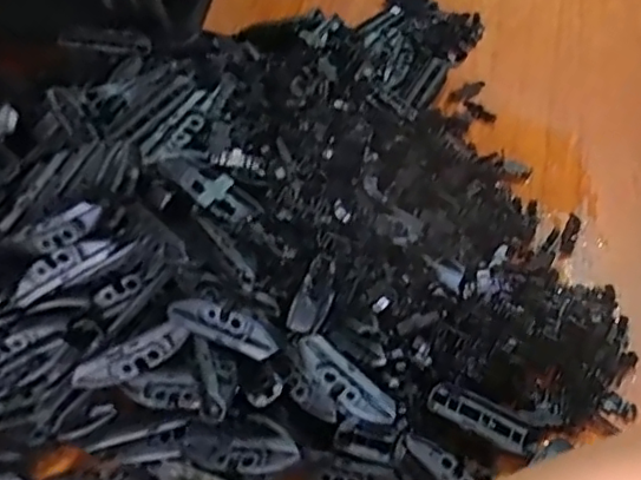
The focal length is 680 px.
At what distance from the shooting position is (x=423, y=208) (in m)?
0.47

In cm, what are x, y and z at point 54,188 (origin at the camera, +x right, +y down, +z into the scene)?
(-16.9, -3.4, 51.0)

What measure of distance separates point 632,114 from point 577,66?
0.08m

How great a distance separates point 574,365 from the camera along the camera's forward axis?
1.358 ft

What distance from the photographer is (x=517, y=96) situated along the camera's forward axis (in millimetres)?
601

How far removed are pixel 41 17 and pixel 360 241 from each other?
17.04 inches

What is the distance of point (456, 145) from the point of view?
0.52 m

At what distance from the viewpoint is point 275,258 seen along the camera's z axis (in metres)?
0.45

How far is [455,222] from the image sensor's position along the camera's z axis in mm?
466

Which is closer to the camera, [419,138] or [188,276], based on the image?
[188,276]

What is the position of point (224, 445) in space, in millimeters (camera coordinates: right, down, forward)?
(-50, 118, 410)

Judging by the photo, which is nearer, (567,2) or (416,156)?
(416,156)

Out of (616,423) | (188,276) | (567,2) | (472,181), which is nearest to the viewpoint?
(616,423)

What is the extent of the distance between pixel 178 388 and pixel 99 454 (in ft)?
0.21

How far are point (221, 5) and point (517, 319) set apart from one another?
52.0 centimetres

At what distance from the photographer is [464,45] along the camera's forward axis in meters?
0.65

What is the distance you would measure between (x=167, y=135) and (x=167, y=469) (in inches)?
8.72

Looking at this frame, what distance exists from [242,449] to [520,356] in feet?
0.57

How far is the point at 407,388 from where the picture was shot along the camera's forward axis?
1.330 ft

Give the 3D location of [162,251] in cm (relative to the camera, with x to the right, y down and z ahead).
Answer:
(-9.1, 0.8, 45.3)

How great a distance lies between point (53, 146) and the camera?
553mm

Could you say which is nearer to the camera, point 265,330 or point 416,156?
point 265,330

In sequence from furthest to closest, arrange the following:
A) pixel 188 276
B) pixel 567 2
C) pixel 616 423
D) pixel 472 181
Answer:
1. pixel 567 2
2. pixel 472 181
3. pixel 188 276
4. pixel 616 423
